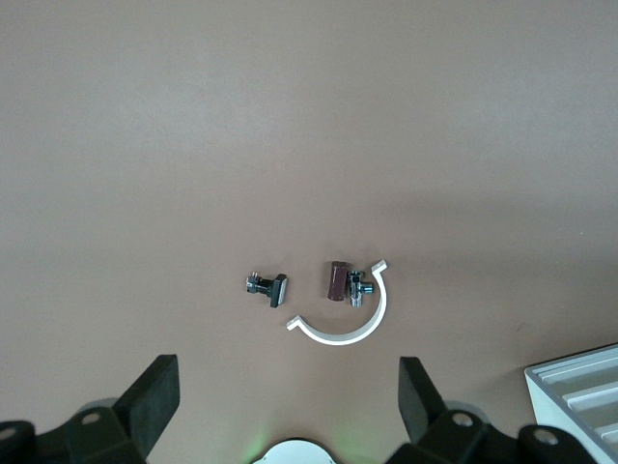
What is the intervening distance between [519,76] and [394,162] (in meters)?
0.222

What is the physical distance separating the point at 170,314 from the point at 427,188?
1.603 feet

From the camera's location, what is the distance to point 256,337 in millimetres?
664

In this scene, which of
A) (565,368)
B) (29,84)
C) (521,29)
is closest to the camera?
(521,29)

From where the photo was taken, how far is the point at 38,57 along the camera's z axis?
1.876 ft

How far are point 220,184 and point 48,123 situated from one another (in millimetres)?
290

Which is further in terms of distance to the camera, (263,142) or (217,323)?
(217,323)

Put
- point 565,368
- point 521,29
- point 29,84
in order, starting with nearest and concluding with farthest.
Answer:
point 521,29
point 29,84
point 565,368

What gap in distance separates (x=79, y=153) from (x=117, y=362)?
14.76 inches

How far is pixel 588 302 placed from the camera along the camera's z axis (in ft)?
2.076

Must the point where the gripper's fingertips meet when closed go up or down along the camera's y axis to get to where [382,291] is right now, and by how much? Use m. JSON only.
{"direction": "down", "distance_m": 0.028}

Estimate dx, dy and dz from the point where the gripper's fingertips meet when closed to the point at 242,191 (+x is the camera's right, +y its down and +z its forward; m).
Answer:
(-0.102, -0.134, 0.444)

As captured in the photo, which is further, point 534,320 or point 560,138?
point 534,320

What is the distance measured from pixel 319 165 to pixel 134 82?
0.314m

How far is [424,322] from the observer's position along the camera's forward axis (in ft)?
2.128

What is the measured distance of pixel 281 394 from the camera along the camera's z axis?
0.688 m

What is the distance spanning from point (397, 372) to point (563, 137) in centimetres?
47.3

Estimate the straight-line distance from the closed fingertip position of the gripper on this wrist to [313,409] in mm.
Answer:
589

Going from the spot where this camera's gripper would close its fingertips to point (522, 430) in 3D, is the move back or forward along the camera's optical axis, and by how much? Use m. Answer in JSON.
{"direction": "back", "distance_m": 0.063}

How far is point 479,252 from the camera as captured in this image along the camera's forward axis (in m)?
0.619

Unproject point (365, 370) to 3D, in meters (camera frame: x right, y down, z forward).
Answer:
(0.096, 0.242, 0.673)

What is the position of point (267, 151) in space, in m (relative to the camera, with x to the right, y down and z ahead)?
(-0.070, -0.134, 0.594)

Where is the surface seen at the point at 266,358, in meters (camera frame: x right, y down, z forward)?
(-0.083, 0.219, 0.673)

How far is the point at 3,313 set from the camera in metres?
0.667

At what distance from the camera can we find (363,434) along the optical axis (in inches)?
27.62

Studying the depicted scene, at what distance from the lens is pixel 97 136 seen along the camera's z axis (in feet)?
1.954

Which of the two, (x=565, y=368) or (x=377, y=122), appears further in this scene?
(x=565, y=368)
